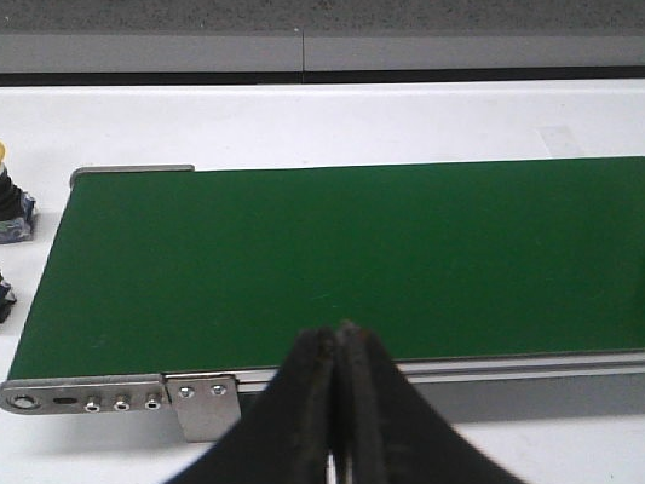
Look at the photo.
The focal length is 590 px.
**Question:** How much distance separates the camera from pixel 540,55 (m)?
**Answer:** 0.571

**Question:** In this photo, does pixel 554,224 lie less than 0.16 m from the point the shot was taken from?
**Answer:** No.

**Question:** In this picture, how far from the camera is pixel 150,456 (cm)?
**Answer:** 33.7

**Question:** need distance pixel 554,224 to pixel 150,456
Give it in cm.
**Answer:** 27.3

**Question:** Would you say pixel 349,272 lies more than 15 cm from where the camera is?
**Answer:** Yes.

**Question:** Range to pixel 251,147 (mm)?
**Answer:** 517

